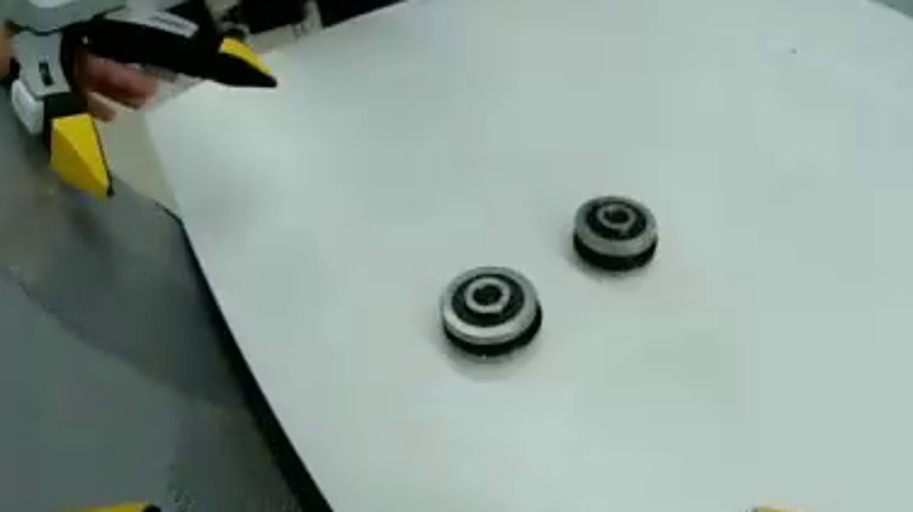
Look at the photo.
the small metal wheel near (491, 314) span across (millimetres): 39
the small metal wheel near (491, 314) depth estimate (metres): 0.208
